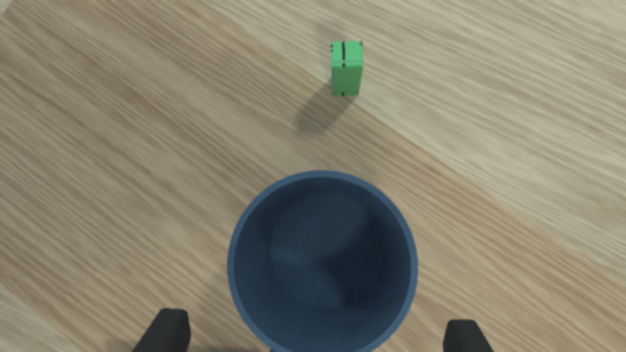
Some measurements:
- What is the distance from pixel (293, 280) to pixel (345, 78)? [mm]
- 119 mm
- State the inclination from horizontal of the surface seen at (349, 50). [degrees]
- 0°
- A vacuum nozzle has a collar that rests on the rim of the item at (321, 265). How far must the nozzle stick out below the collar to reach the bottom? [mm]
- 64 mm
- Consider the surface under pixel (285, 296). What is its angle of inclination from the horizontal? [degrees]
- 84°
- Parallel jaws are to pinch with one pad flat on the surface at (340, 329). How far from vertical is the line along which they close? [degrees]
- 86°
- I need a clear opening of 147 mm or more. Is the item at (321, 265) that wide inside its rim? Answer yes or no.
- no
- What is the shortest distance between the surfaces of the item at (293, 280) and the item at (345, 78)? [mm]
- 53 mm
